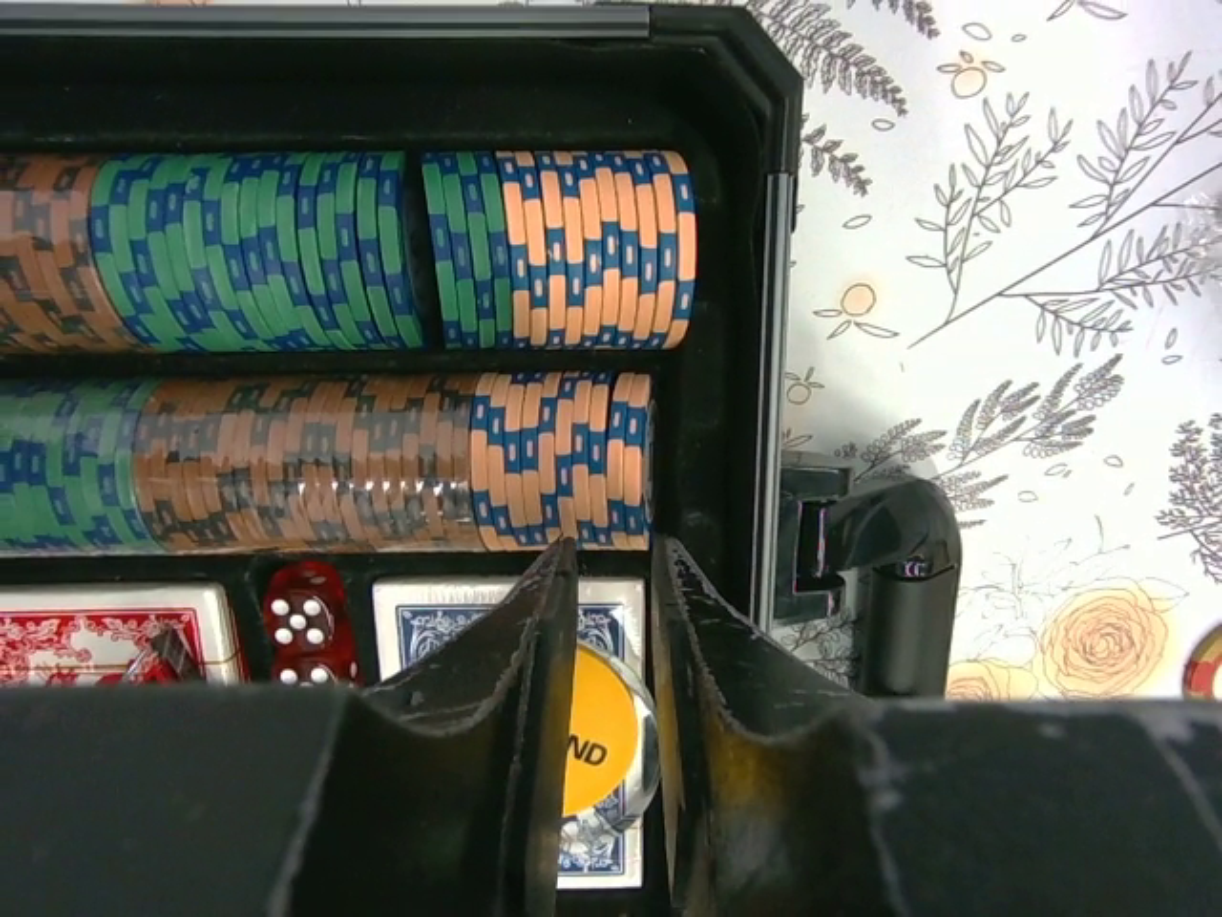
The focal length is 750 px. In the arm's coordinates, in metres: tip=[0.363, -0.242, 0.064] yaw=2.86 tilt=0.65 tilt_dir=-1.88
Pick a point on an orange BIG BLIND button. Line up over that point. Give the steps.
Orange BIG BLIND button: pixel (604, 726)
Going straight down, the gripper lands at: (611, 546)
Gap right in the picture ≈ -0.002 m
Gap up in the picture ≈ -0.045 m
Picture right, in the arm's axes = (cos(yaw), sin(yaw)) = (cos(2.86), sin(2.86)) = (-0.961, 0.278)
Picture up, in the arm's axes = (-sin(yaw), cos(yaw)) = (-0.278, -0.961)
Move = gap right × picture right + gap up × picture up = -0.002 × (-0.961, 0.278) + (-0.045) × (-0.278, -0.961) = (0.014, 0.043) m
Target = tip + move = (0.363, -0.242) + (0.014, 0.043) = (0.377, -0.199) m
Distance to move = √(0.014² + 0.043²) = 0.045 m
Lined up to begin with (within 0.02 m)? 0.045 ≥ 0.02, so no
